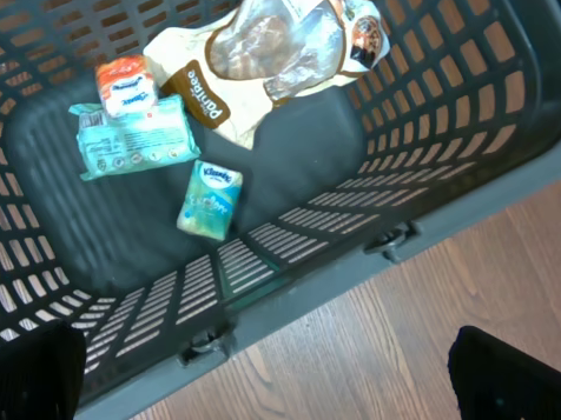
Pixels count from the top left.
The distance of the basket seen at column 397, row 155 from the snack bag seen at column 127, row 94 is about 0.261 metres.
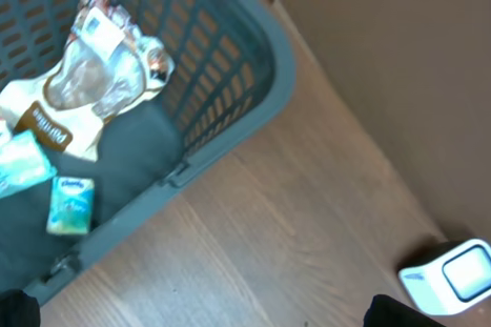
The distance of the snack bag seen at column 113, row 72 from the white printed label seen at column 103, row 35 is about 0.043 metres.
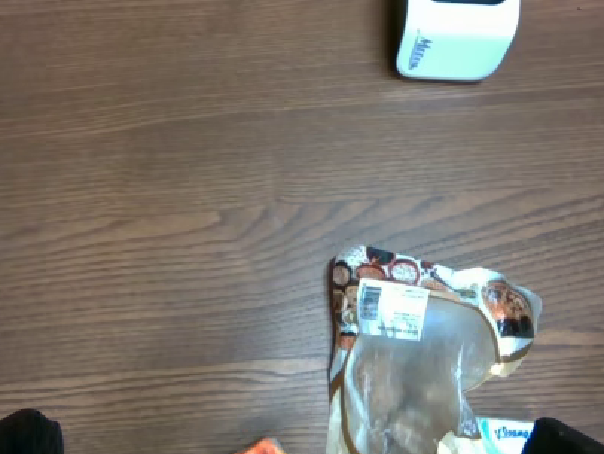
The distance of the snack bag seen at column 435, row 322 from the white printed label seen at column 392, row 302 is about 0.031 metres.
